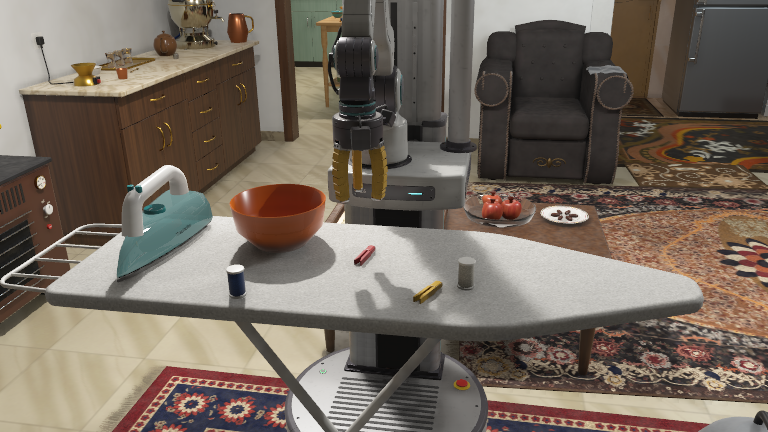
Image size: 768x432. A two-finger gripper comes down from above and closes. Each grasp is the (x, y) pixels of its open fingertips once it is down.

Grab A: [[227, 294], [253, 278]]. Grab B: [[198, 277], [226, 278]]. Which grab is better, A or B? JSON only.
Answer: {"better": "A", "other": "misses"}

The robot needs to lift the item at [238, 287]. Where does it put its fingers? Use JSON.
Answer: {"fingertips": [[222, 287], [251, 283]]}

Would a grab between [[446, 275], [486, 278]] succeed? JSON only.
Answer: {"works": true}

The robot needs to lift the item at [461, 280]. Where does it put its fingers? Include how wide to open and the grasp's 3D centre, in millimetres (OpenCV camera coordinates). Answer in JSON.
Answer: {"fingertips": [[451, 276], [480, 277]], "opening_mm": 49, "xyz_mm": [140, 104, 1109]}

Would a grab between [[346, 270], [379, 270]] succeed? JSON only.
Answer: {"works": false, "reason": "misses"}

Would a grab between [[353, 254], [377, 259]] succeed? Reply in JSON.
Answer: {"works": true}

